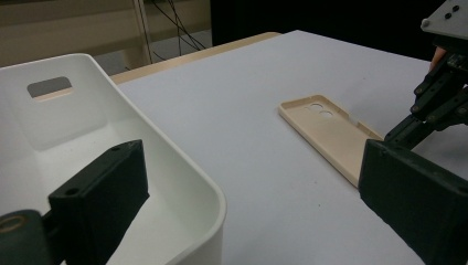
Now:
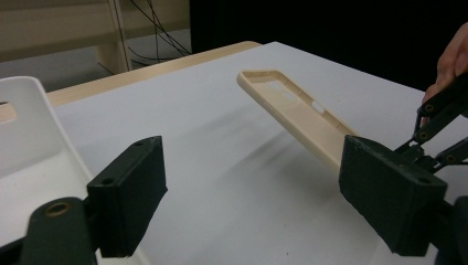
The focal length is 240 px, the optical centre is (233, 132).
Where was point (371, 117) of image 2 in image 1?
[396, 92]
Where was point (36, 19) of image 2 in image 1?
[72, 27]
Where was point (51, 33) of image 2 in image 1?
[84, 40]
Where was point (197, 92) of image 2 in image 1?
[223, 75]
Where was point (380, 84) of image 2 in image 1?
[405, 63]
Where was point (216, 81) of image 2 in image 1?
[241, 65]
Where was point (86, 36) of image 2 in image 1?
[115, 41]
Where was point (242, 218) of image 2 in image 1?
[272, 175]
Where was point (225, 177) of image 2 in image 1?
[254, 143]
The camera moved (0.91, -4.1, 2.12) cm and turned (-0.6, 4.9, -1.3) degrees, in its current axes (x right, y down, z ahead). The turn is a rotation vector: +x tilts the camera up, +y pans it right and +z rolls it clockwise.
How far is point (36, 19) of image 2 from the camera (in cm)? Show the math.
In image 1: (72, 27)
Lens distortion: small
With the camera's turn undone = (72, 27) rotated by (0.6, -4.9, 1.3) degrees = (42, 13)
Shift in x = 42 − 36 = 6 px, too small to triangulate
Depth by eye ≈ 120.7 cm
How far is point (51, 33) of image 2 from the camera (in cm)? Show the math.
In image 1: (84, 40)
Lens distortion: small
With the camera's turn undone = (84, 40) rotated by (0.6, -4.9, 1.3) degrees = (56, 28)
Shift in x = 56 − 51 = 5 px, too small to triangulate
Depth by eye ≈ 127.8 cm
